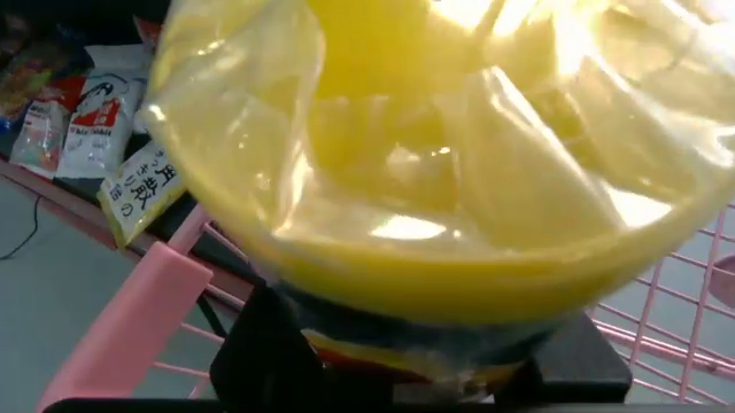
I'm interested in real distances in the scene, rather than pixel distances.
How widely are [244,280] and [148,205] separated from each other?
0.158 m

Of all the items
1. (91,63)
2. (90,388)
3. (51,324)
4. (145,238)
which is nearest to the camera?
(90,388)

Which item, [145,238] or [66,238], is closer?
[145,238]

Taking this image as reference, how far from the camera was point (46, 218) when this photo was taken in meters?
1.246

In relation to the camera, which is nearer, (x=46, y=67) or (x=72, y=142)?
(x=72, y=142)

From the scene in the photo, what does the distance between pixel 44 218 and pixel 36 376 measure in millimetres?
517

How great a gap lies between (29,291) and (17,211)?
12.90 inches

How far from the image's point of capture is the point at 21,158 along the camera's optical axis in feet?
1.980

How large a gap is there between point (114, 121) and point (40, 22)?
51.1cm

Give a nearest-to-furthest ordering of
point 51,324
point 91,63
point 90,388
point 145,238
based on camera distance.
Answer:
point 90,388
point 145,238
point 91,63
point 51,324

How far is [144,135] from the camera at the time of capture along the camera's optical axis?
539mm

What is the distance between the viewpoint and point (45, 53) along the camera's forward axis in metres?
0.710

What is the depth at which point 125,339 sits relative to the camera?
142mm

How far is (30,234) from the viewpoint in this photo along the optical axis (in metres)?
1.226

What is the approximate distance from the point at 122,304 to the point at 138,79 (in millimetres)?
512

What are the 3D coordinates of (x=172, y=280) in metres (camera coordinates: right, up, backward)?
(-0.076, -0.030, -0.151)

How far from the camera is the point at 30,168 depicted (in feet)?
1.938

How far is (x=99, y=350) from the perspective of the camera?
13.6 cm

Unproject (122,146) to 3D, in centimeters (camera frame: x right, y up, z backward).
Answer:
(-33.7, 8.4, -52.8)

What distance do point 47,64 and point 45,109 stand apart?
6.23 inches

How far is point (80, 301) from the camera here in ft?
3.448

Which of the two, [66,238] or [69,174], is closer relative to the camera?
[69,174]

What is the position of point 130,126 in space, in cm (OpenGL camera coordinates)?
(-32.9, 11.3, -53.4)
